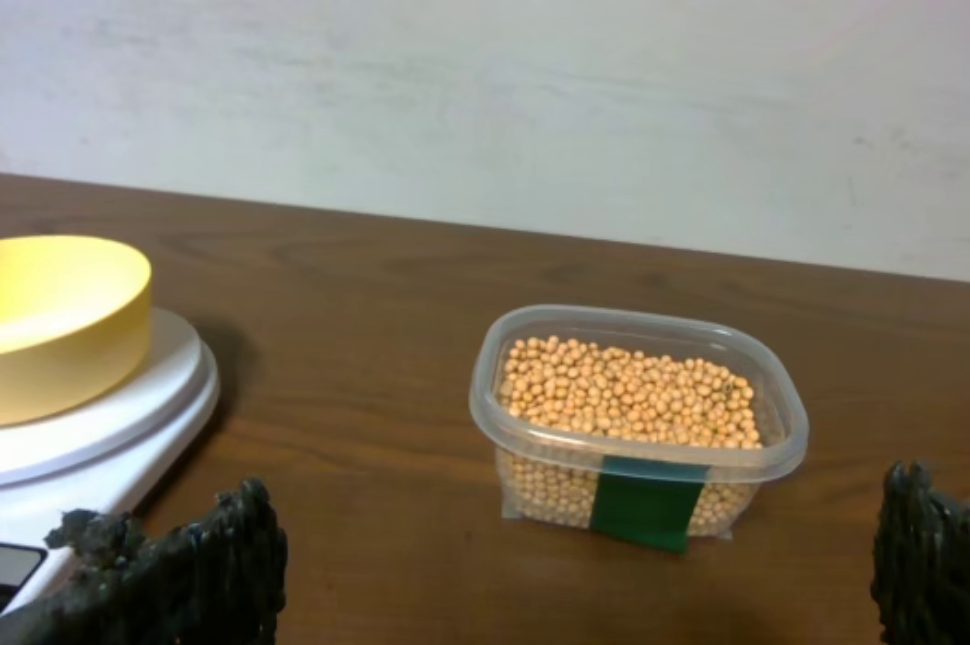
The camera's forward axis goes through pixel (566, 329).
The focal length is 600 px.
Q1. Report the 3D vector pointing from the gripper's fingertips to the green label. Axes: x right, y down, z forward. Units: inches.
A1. (1.4, 1.9, 7.0)

